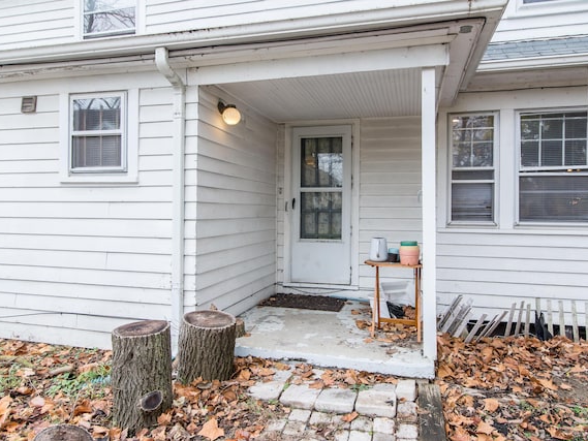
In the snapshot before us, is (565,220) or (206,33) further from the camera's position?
(565,220)

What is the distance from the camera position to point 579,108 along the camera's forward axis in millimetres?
4270

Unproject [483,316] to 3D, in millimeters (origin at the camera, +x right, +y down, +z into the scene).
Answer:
(1862, 946, 3949)

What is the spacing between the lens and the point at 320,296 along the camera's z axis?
5.22 metres

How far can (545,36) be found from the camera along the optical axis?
15.3 ft

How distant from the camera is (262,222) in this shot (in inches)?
200

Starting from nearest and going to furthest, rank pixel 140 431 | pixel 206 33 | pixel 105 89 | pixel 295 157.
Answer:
pixel 140 431, pixel 206 33, pixel 105 89, pixel 295 157

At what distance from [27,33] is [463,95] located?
4912 millimetres

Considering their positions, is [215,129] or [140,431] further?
[215,129]

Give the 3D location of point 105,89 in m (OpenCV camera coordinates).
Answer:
(-1.83, -1.28, 3.98)

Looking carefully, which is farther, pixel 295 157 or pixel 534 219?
pixel 295 157

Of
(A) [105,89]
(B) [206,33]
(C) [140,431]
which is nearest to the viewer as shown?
(C) [140,431]

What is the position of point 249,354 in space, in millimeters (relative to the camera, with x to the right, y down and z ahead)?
(-382, 1157, 3494)

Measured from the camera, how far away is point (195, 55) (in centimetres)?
352

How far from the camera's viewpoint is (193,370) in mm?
3042

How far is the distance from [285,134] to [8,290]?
362 cm

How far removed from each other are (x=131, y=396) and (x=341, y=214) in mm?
3333

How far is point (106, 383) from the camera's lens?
322 cm

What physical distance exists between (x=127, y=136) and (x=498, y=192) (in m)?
3.97

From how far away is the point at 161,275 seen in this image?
12.6 feet

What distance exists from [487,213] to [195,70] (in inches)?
137

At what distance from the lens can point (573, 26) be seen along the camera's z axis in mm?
4580

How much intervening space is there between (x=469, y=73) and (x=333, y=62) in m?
1.48
